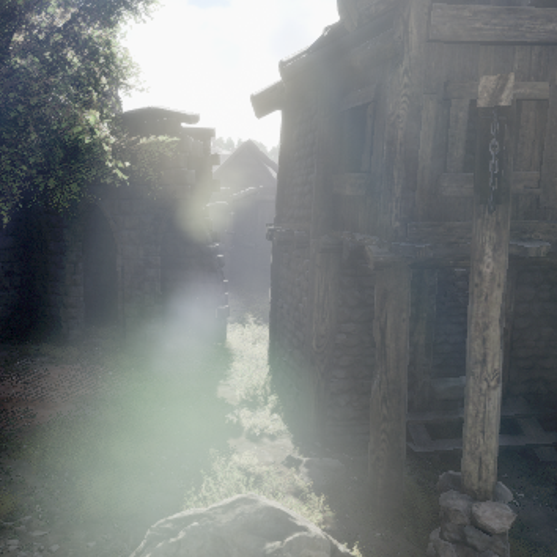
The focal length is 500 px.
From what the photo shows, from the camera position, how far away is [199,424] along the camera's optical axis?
8.98 m

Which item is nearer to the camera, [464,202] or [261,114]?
[464,202]

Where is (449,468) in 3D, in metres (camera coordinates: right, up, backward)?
(2.54, -2.89, -8.38)

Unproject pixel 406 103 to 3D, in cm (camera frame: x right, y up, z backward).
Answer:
(155, 221, -650)

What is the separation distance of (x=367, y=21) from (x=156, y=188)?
7896 millimetres

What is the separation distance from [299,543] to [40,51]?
808 centimetres

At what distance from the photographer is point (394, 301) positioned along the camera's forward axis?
22.2ft

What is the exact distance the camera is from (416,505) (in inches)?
291

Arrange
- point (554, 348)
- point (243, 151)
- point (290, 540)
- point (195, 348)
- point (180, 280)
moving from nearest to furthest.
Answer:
point (290, 540), point (554, 348), point (195, 348), point (180, 280), point (243, 151)

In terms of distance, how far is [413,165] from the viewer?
663 cm

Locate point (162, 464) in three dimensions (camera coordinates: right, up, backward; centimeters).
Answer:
(-187, -293, -789)

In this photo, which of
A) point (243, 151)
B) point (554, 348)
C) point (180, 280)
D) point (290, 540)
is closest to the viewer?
point (290, 540)

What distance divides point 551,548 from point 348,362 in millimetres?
3591

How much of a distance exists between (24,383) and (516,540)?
9.51m

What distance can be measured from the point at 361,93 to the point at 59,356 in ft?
33.0

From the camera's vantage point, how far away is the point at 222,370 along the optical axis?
43.8 ft

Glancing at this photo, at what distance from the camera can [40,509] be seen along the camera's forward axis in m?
6.32

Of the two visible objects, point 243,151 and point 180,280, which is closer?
point 180,280

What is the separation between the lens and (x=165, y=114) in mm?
12473

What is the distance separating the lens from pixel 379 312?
6.84 meters

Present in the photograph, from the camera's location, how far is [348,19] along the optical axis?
6.38 m

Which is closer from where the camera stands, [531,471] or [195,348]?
[531,471]

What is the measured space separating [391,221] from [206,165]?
10.3 meters
